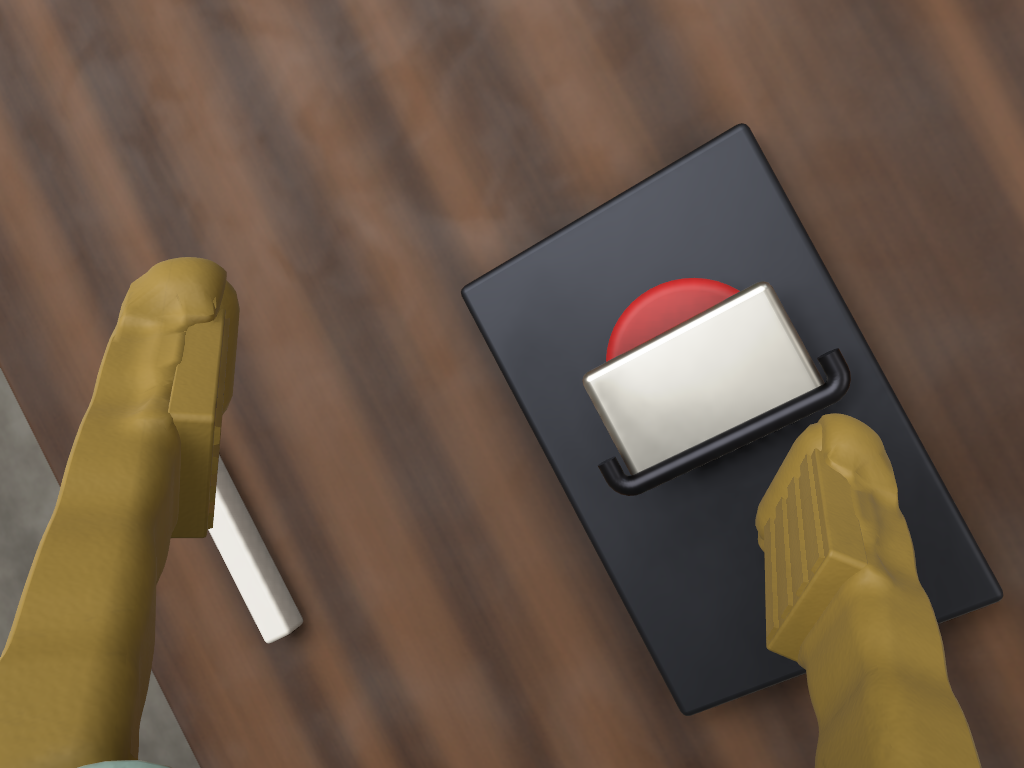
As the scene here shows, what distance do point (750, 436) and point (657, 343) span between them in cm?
3.6

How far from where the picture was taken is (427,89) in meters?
0.27

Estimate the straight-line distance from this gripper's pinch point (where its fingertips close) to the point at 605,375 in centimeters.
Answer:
8.2

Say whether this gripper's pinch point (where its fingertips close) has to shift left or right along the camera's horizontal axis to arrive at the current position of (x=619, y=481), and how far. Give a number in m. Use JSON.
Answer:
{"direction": "right", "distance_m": 0.030}

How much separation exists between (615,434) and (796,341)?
0.06m

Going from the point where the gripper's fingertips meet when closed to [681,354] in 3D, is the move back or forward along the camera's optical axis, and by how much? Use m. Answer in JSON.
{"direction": "forward", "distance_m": 0.072}

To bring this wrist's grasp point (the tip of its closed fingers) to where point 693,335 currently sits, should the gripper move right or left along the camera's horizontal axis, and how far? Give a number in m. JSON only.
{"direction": "right", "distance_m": 0.050}

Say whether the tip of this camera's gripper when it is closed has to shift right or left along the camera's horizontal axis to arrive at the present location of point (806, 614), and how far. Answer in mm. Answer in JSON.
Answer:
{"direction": "right", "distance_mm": 42}

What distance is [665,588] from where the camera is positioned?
0.25 metres

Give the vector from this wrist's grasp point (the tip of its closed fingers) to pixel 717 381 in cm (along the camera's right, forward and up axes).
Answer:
(5.7, 7.0, 0.4)

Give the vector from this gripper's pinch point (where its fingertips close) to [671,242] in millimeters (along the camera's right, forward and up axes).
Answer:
(51, 103, 50)

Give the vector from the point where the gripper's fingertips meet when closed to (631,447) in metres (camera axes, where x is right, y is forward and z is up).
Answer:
(0.034, 0.078, -0.015)

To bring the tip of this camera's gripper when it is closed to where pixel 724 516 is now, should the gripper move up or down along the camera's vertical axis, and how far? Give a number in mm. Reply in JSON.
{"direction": "down", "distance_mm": 40}

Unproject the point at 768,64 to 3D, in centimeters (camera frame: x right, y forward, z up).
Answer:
(8.5, 24.1, 10.5)

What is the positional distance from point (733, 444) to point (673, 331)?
36mm

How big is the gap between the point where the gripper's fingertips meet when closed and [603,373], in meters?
0.08

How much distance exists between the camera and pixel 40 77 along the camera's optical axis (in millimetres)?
312

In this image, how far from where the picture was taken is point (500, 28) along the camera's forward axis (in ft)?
0.86

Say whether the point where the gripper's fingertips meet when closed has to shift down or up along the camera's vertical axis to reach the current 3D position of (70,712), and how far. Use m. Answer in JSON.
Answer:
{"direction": "down", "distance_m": 0.023}

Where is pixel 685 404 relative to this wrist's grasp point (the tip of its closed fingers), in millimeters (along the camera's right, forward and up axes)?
(48, 73, -2)
